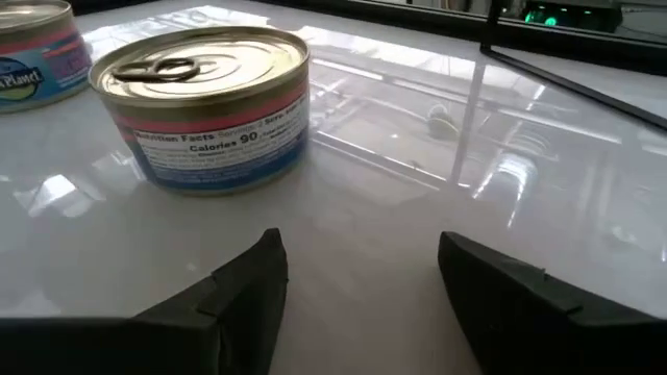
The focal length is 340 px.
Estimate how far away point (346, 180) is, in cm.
14.5
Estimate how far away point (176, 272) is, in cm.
10.9
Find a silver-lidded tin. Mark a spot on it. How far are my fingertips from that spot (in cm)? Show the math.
Where the fingertips would meet: at (370, 246), depth ≈ 10.9 cm
Silver-lidded tin: at (202, 88), depth ≈ 11.2 cm
Forward = object depth − fingertip depth = 11.2 − 10.9 = 0.3 cm
Right of the fingertips ≈ -5.6 cm
Down from the fingertips ≈ -5.2 cm
Distance = √(forward² + right² + down²) = √(0.3² + (-5.6)² + (-5.2)²) = 7.6 cm
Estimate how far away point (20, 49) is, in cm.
19.6
